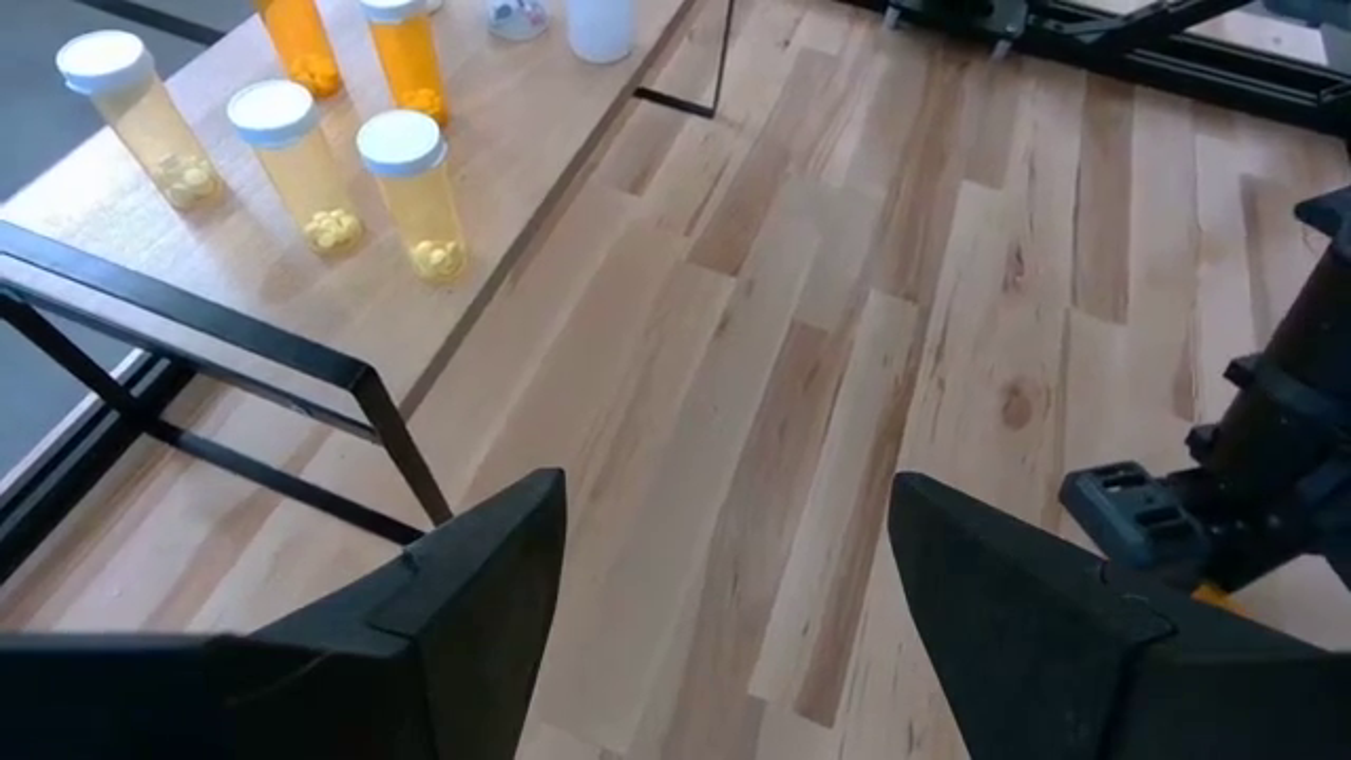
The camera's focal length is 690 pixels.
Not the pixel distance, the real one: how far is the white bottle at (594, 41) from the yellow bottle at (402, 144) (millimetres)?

Approximately 161 mm.

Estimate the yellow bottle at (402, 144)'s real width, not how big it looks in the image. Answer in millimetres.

The yellow bottle at (402, 144): about 23 mm.

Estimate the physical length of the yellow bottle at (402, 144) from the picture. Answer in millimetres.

About 65 mm.

